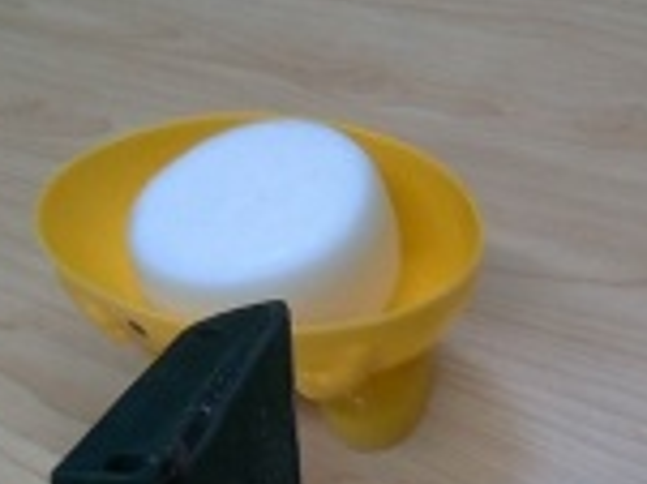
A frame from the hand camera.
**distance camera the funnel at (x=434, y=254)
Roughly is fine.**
The funnel at (x=434, y=254) sits about 238 mm away.

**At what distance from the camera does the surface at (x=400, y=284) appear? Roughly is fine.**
It's roughly 240 mm from the lens.

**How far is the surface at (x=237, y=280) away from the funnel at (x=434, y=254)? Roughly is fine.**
Best guess: 51 mm.

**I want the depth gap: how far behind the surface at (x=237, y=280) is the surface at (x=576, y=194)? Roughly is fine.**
The surface at (x=576, y=194) is farther by 81 mm.

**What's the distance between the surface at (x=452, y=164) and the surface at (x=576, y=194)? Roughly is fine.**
47 mm or so.

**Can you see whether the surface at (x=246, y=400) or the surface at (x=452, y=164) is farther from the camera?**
The surface at (x=452, y=164), it's more distant.

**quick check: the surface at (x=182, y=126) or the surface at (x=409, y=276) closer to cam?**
The surface at (x=409, y=276) is closest.

